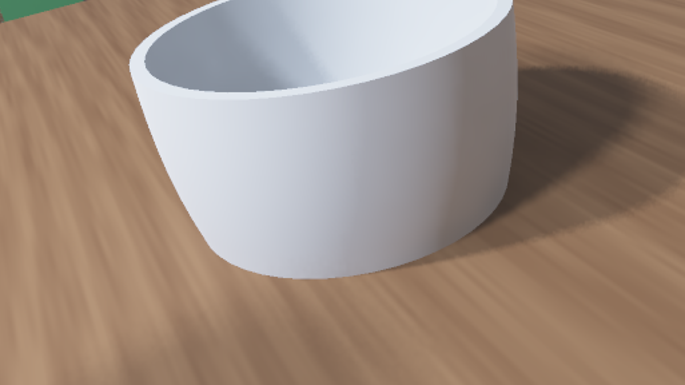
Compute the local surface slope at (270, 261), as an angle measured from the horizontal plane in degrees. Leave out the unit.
77
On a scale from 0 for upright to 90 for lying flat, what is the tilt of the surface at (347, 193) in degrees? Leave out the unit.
6
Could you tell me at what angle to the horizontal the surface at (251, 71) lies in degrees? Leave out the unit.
85
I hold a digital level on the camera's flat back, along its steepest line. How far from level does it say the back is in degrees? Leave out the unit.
62
